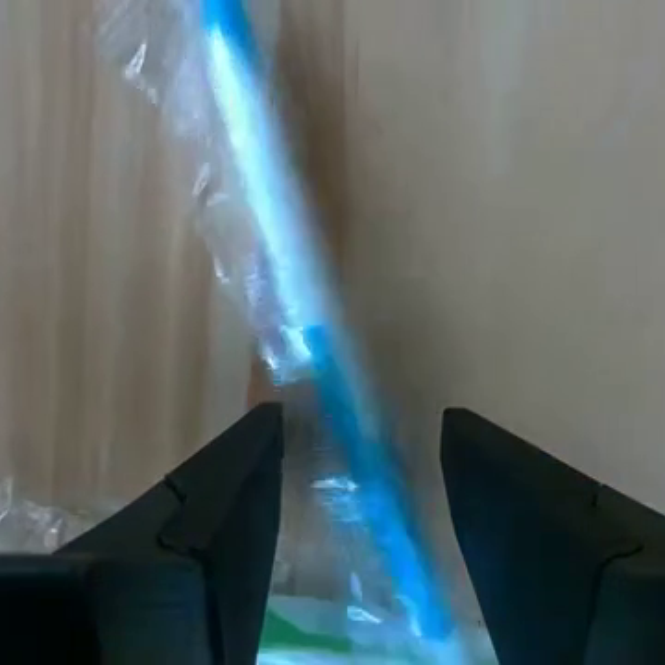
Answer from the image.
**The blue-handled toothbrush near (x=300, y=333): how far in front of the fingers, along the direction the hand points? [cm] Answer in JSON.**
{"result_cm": 0.6}

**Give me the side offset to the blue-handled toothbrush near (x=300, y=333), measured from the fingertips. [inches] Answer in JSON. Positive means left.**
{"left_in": 0.4}

